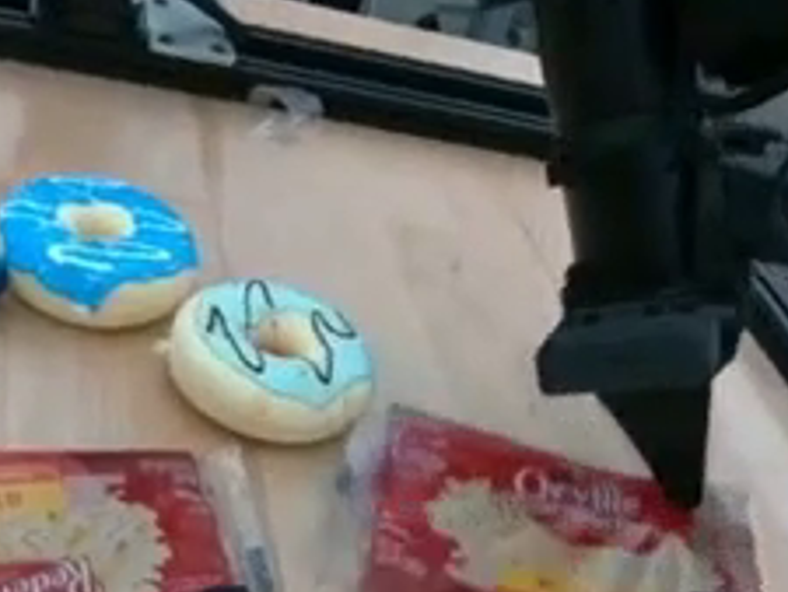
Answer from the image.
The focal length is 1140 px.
Which direction, right or left in the image, do you nudge the red popcorn packet @ column 527, row 541 to move it farther from the toy donut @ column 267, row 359?
Answer:
right
If the toy donut should be pushed toward the red popcorn packet @ column 527, row 541, do the fingers go on its right or left side in the camera image?
Answer:
left
Reading the image line by line, starting at the top like a page of text, which of the red popcorn packet @ column 527, row 541 or the toy donut comes earlier?
Answer:
the toy donut
